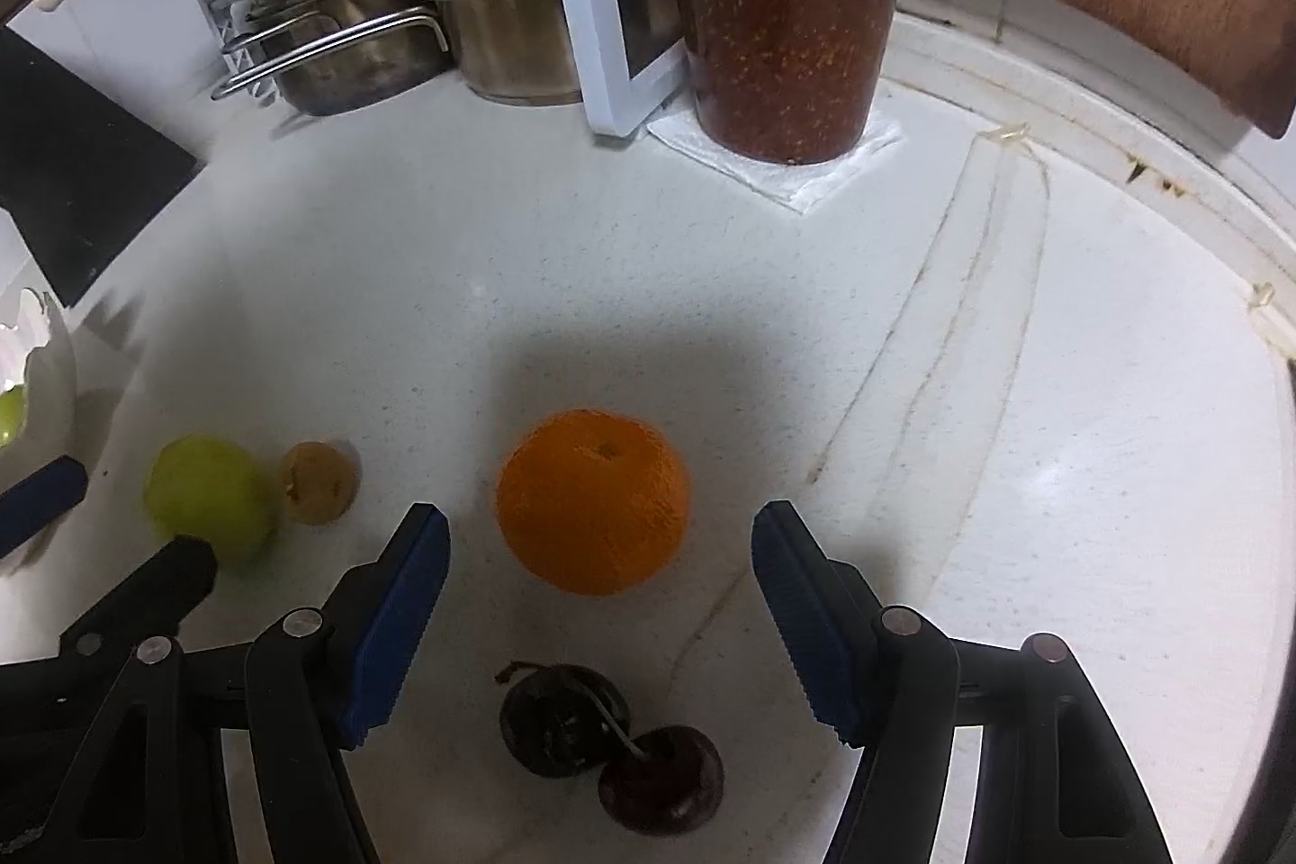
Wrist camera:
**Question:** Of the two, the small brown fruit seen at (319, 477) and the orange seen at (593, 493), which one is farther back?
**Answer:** the small brown fruit

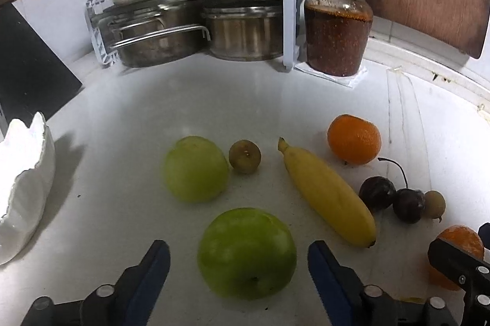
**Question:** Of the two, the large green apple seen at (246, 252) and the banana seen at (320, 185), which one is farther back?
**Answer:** the banana

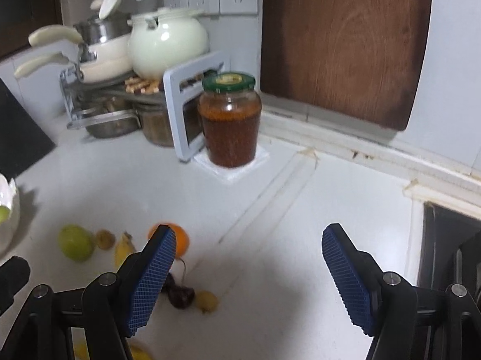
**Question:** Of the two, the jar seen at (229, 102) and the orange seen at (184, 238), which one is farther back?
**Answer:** the jar

